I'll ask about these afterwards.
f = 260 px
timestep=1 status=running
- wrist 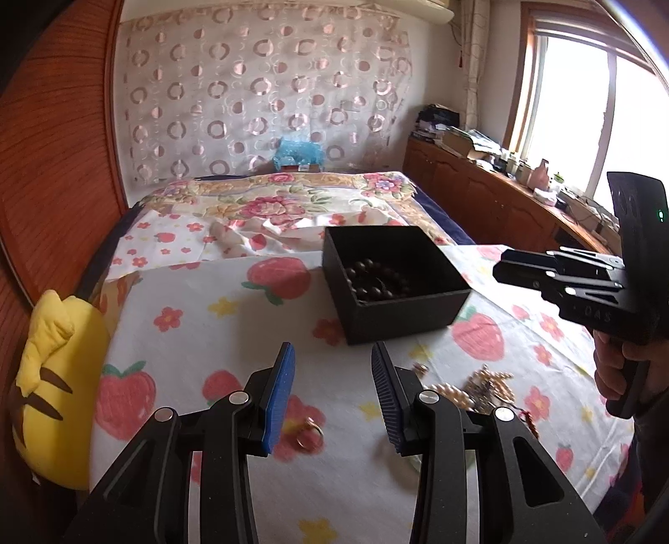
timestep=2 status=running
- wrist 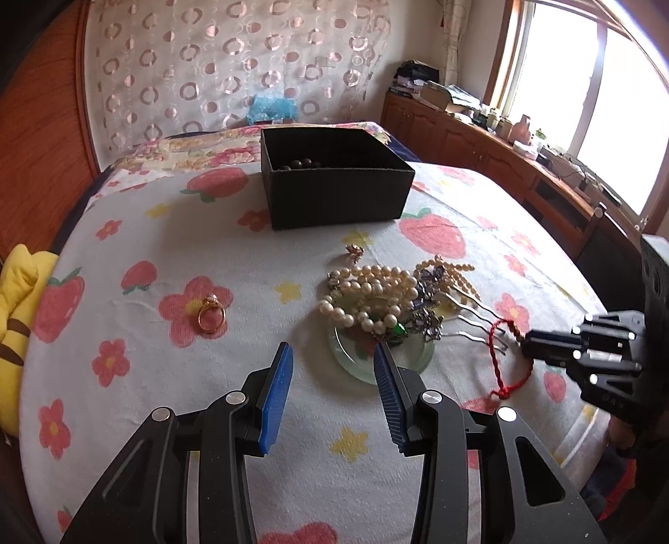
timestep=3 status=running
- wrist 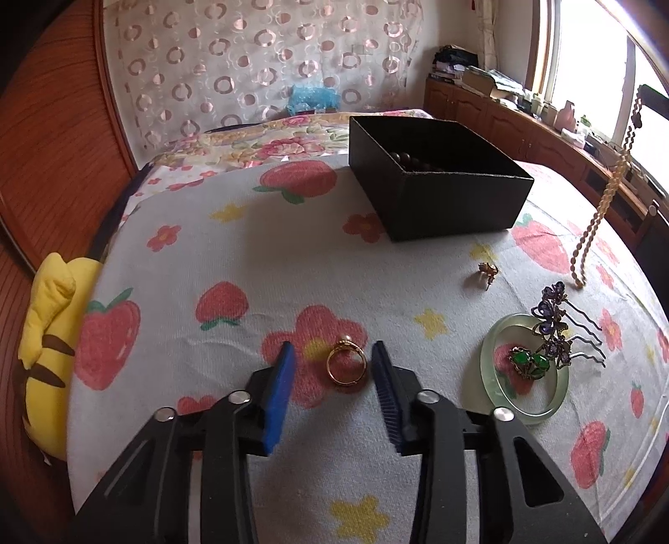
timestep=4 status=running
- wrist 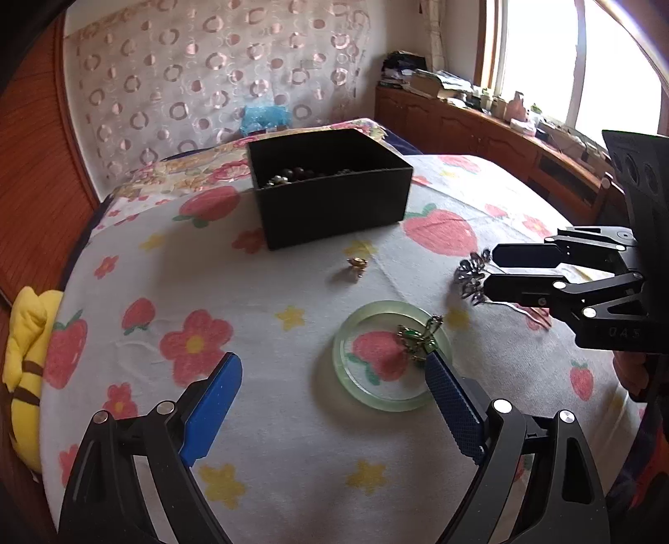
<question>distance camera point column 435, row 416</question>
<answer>About 12.1 centimeters</answer>
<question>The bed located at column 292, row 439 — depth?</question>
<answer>About 11.3 centimeters</answer>
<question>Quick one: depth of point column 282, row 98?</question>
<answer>About 158.0 centimeters</answer>
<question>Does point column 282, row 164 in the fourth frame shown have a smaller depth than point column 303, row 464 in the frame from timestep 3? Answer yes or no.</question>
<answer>No</answer>
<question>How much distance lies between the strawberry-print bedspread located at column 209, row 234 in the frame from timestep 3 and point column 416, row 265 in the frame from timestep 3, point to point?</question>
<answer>About 16.0 centimeters</answer>
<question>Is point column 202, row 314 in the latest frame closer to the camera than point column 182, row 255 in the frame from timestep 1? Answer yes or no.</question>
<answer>Yes</answer>
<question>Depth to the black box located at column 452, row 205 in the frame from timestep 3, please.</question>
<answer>About 15.9 centimeters</answer>
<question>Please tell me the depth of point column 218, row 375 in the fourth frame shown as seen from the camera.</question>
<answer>About 8.9 centimeters</answer>
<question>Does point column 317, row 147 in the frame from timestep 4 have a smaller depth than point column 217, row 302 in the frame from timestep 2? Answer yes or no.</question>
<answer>No</answer>
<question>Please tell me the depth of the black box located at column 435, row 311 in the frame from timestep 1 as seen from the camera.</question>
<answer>About 23.6 centimeters</answer>
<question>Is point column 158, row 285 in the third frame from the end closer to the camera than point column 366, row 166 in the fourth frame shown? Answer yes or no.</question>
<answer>Yes</answer>
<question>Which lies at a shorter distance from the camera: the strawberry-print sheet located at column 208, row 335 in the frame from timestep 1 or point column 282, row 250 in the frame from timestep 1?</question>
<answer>The strawberry-print sheet located at column 208, row 335 in the frame from timestep 1</answer>
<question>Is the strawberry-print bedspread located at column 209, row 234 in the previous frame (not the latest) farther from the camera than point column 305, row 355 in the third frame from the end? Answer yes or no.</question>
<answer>Yes</answer>
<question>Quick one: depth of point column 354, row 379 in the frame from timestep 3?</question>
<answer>About 12.1 centimeters</answer>
